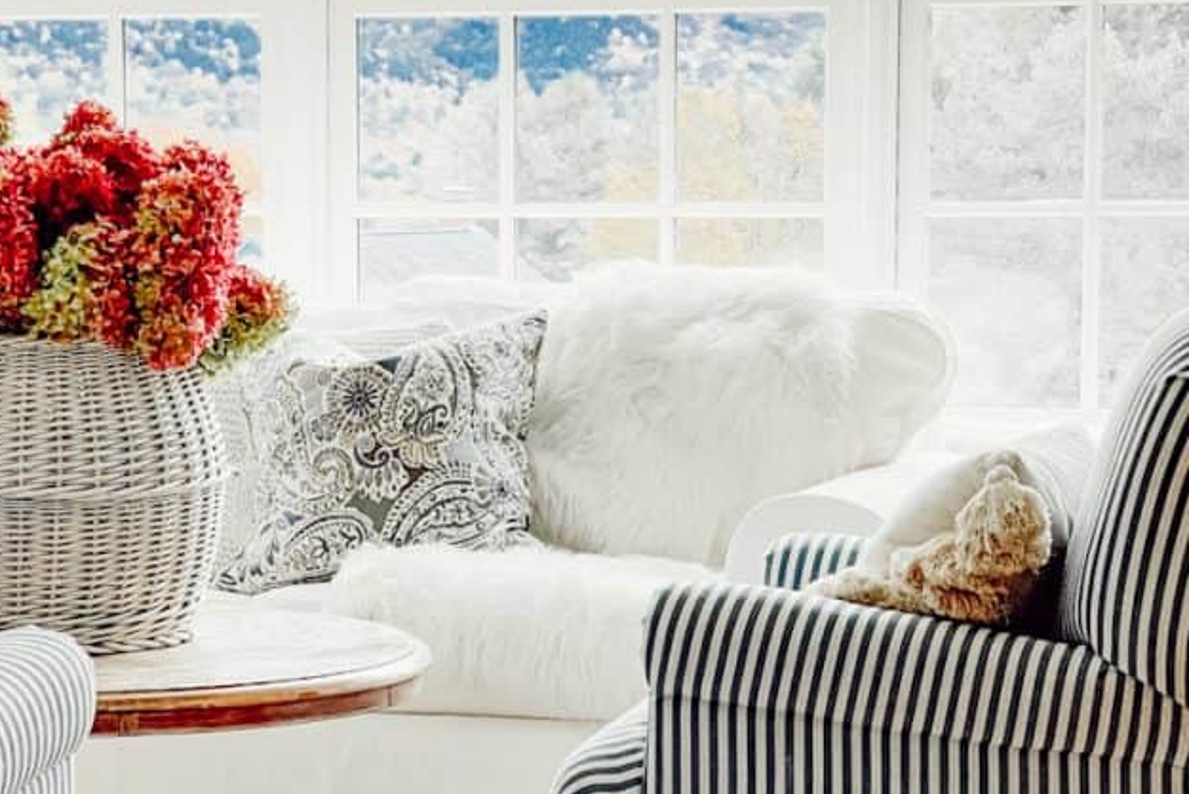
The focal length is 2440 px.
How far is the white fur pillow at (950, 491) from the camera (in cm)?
263.1
